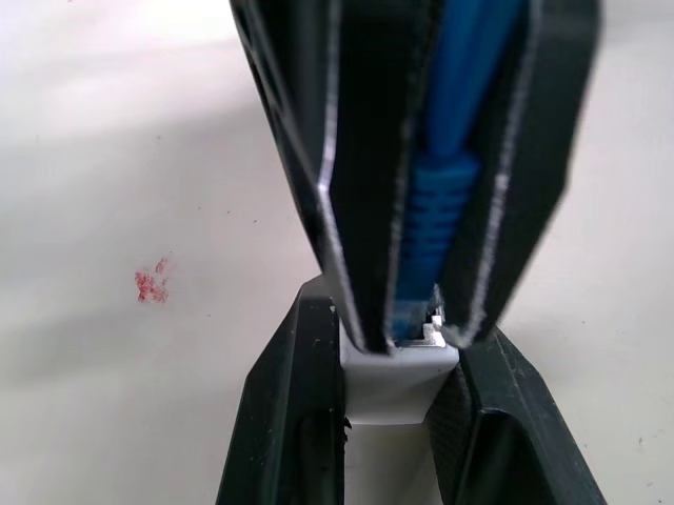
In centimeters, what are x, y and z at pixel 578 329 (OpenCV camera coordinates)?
(5.5, 1.7, 9.5)

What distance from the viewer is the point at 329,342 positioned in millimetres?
68

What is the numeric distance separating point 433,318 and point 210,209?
3.00 inches

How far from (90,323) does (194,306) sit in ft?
0.090

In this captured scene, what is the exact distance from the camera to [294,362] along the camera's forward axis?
65 millimetres

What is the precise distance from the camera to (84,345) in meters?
0.104

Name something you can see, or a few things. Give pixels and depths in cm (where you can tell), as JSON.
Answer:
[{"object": "blue cable", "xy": [442, 179]}, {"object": "white coupler", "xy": [399, 377], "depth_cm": 6.9}]

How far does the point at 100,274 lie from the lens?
0.114 m

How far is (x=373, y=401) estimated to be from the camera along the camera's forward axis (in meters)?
0.075

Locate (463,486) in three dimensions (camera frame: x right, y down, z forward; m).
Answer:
(0.020, 0.038, 0.067)

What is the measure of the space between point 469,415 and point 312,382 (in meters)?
0.023

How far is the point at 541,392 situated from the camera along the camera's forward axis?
0.063m

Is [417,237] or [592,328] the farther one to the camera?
[592,328]

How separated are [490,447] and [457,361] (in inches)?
0.52

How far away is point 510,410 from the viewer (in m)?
0.059

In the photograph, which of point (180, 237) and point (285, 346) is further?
point (180, 237)

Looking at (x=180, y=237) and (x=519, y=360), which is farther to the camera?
(x=180, y=237)

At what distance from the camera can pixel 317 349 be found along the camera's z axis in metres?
0.066
